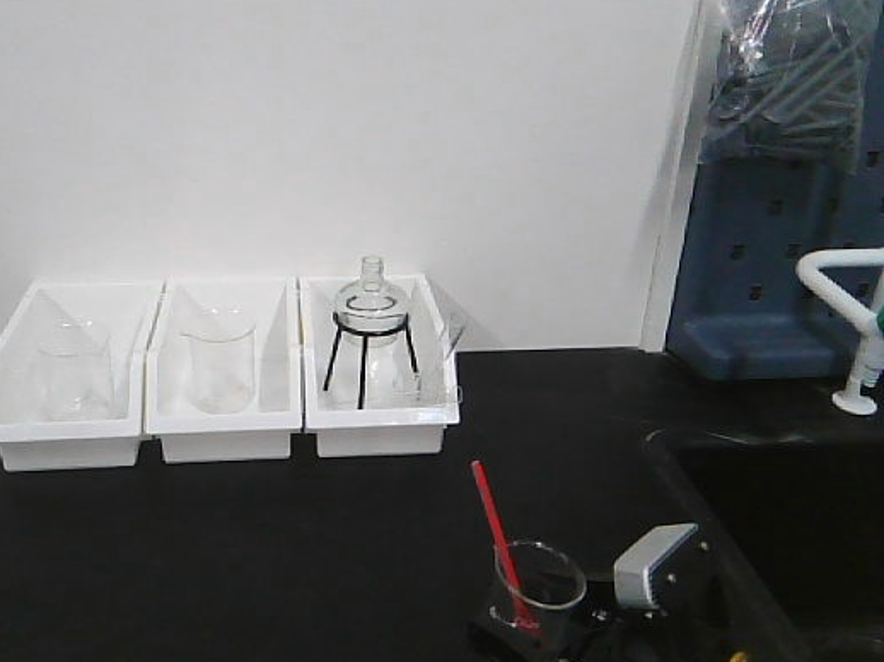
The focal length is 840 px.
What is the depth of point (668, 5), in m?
0.93
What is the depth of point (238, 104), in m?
0.93
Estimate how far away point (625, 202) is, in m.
1.01
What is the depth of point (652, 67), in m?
0.95
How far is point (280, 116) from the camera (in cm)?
93.9
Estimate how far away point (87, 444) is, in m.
0.84
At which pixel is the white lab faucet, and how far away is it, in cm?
(854, 400), 94.7 cm
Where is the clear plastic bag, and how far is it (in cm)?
(790, 72), 87.5 cm
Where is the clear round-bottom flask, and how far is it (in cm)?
(369, 313), 90.2 cm
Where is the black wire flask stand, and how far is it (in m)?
(362, 357), 1.037 m
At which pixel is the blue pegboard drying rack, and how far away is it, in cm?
(744, 311), 105.7 cm
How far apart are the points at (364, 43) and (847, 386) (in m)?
0.66
